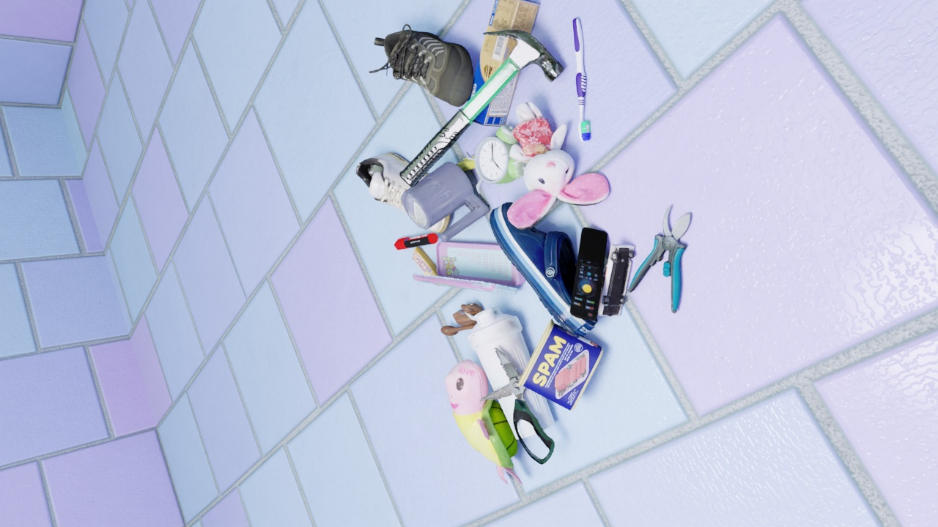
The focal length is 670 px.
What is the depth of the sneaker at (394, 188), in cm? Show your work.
Opposite edges: (378, 155), (438, 232)
Physical span across the line of sight ≈ 19.0 cm
Span in the image = √((438 - 378)² + (232 - 155)²) = 98 px
Depth = focal length · physical span / span in the image = 670 · 19.0 / 98 = 129.9 cm
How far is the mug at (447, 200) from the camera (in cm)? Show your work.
Opposite edges: (410, 218), (472, 175)
Physical span across the line of sight ≈ 13.4 cm
Span in the image = √((472 - 410)² + (218 - 175)²) = 75 px
Depth = focal length · physical span / span in the image = 670 · 13.4 / 75 = 119.7 cm
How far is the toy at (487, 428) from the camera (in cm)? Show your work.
Opposite edges: (461, 361), (518, 483)
Physical span across the line of sight ≈ 23.8 cm
Span in the image = √((518 - 461)² + (483 - 361)²) = 135 px
Depth = focal length · physical span / span in the image = 670 · 23.8 / 135 = 118.1 cm
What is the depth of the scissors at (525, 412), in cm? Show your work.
Opposite edges: (496, 347), (544, 463)
Physical span across the line of sight ≈ 20.3 cm
Span in the image = √((544 - 496)² + (463 - 347)²) = 126 px
Depth = focal length · physical span / span in the image = 670 · 20.3 / 126 = 107.9 cm
